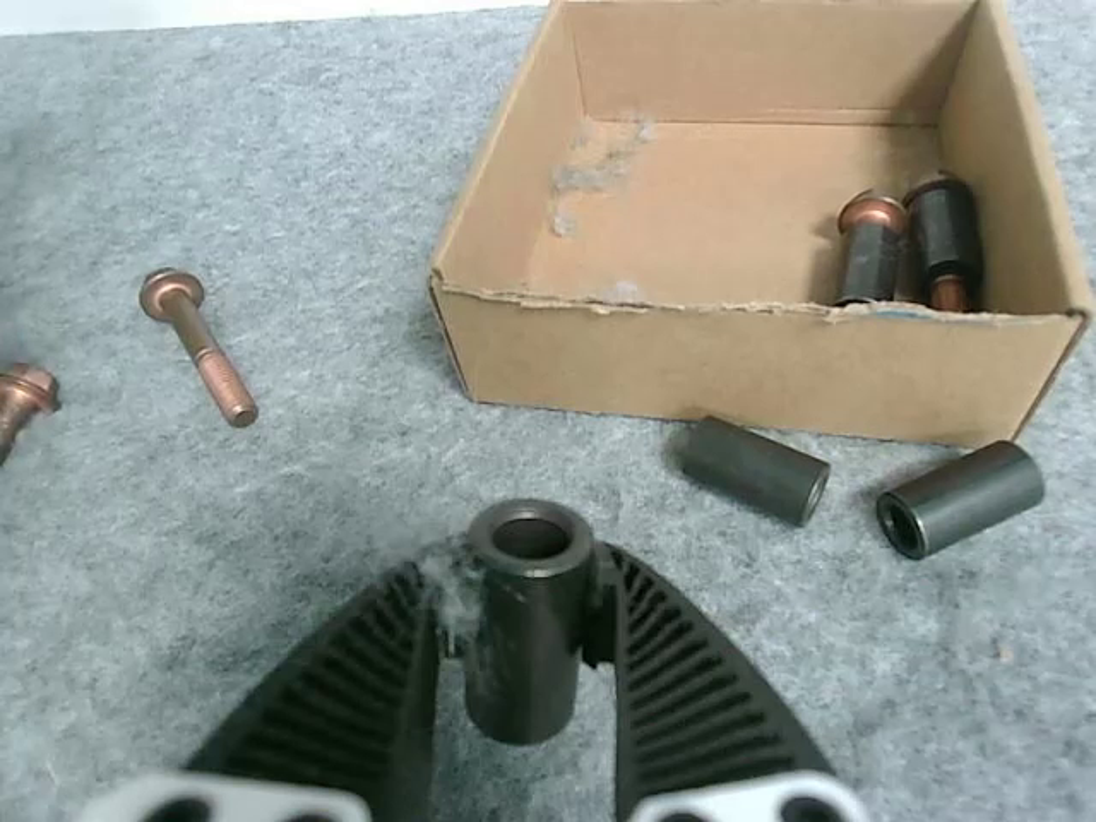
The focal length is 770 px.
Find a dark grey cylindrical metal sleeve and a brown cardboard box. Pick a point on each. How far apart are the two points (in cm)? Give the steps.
Dark grey cylindrical metal sleeve: at (995, 483), depth ≈ 18.3 cm
Brown cardboard box: at (637, 261), depth ≈ 26.6 cm
Difference across the image ≈ 10.3 cm
Depth difference = 26.6 - 18.3 = 8.3 cm
Straight-line distance = sqrt(difference across the image^2 + depth difference^2) = sqrt(10.3^2 + 8.3^2) = 13.2 cm
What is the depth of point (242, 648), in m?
0.195
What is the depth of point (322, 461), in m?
0.230
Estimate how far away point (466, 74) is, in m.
0.366
